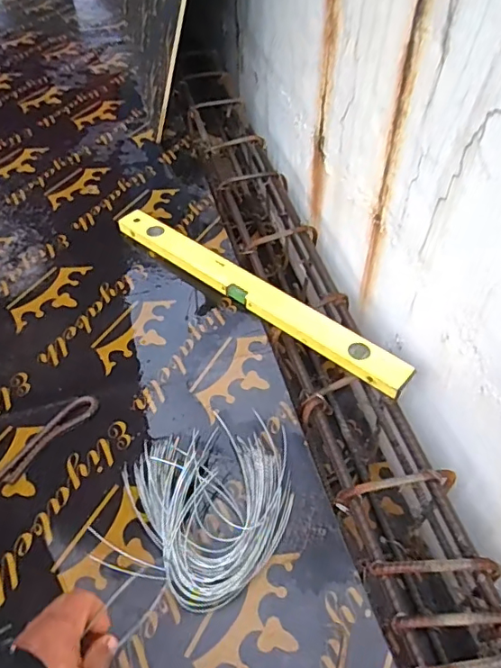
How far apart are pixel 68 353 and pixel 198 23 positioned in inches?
51.50

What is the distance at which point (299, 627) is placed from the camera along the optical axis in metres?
0.531

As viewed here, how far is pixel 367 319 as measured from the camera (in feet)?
3.055

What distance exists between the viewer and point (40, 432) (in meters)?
0.679

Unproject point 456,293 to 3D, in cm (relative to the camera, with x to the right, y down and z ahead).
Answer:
(25.6, -5.0, 64.3)

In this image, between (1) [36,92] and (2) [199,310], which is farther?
(1) [36,92]

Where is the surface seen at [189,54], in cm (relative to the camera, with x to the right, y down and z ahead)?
(-19.4, -89.2, 164.8)

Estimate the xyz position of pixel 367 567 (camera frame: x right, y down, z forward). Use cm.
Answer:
(13.1, 26.2, 57.9)

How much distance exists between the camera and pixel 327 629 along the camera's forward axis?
0.525 meters

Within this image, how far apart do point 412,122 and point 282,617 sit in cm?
60.5

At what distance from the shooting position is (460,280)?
62.6 centimetres

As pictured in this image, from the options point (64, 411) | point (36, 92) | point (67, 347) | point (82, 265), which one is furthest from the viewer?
point (36, 92)

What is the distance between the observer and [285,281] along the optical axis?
1.237m

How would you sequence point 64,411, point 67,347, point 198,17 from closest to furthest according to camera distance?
point 64,411
point 67,347
point 198,17

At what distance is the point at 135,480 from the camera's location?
0.634 meters

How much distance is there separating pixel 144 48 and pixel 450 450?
1.266m

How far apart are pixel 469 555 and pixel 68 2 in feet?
7.052

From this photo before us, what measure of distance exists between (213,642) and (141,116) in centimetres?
115.9

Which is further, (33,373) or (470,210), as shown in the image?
(33,373)

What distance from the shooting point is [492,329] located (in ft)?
1.917

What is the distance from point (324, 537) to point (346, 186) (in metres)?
0.584

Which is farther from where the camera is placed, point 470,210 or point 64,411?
point 64,411

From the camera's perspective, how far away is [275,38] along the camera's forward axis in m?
1.127
